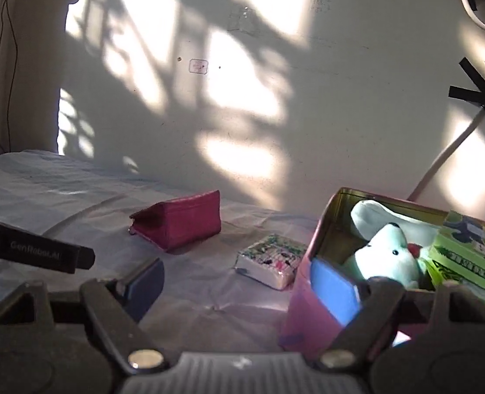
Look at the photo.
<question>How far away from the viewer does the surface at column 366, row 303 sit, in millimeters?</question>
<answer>Measured from the camera, the surface at column 366, row 303 is 80 millimeters away.</answer>
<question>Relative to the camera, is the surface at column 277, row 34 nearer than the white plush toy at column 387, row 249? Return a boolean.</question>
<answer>false</answer>
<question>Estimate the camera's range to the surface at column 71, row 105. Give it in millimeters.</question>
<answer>The depth of the surface at column 71, row 105 is 603 millimeters.</answer>
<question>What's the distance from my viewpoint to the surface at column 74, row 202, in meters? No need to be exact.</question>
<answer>The estimated depth of the surface at column 74, row 202 from the camera is 0.41 meters.</answer>
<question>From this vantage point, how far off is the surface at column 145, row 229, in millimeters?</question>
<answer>The distance from the camera to the surface at column 145, row 229 is 349 millimeters.</answer>
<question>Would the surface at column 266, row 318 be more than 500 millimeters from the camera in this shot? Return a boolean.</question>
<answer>false</answer>
